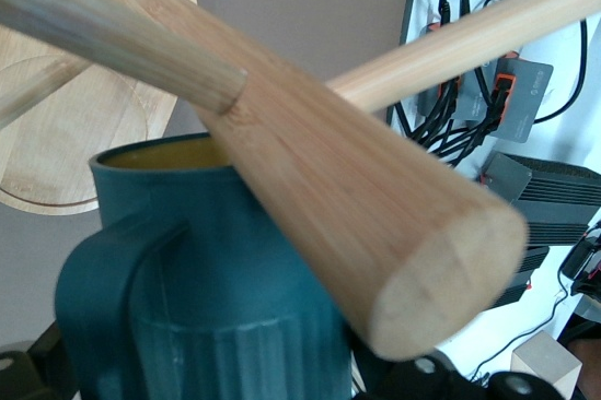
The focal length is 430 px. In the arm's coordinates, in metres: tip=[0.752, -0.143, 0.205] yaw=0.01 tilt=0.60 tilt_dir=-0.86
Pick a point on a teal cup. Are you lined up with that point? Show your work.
Teal cup: at (193, 313)
Where the gripper would land if lowered straight down: (132, 120)
Offset right in the image ~ -0.020 m (as if seen from straight overhead; perspective puts the point's pixel right of the landing spot)
Offset up in the image ~ 0.060 m (as if seen from straight overhead; perspective puts the point's pixel below the landing spot)
Image right, in the arm's axes = (cos(yaw), sin(yaw)) = (cos(0.01), sin(0.01)) = (1.000, 0.010)
Image up, in the arm's axes = (-sin(yaw), cos(yaw)) = (-0.010, 1.000)
Move = offset right * image right + offset up * image up = -0.020 * (1.000, 0.010) + 0.060 * (-0.010, 1.000) = (-0.021, 0.060) m
New position = tip + move = (0.752, -0.143) + (-0.021, 0.060) = (0.731, -0.083) m
Length of the move = sqrt((-0.021)**2 + 0.060**2) = 0.064 m
Lined up (within 0.02 m)? 0.064 >= 0.02, so no
